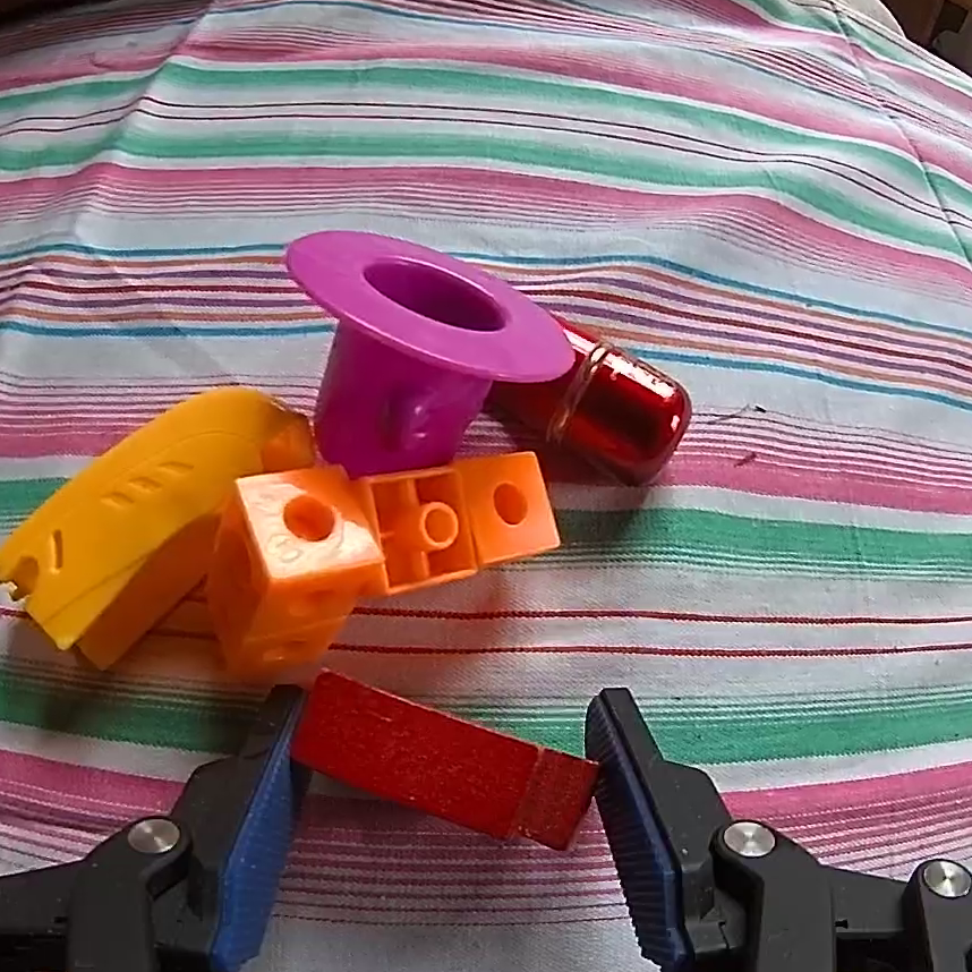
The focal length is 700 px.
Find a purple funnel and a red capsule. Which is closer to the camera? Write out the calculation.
Purple funnel: at (415, 351), depth ≈ 10.4 cm
Red capsule: at (607, 408), depth ≈ 13.8 cm
Compare the depths: 10.4 < 13.8
Closer to the camera: purple funnel
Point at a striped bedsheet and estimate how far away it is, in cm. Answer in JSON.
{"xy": [794, 181], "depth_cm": 20.7}
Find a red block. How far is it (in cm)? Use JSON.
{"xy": [443, 765], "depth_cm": 10.1}
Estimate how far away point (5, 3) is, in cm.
22.7
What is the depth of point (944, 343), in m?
0.18
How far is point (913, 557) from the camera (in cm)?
15.1
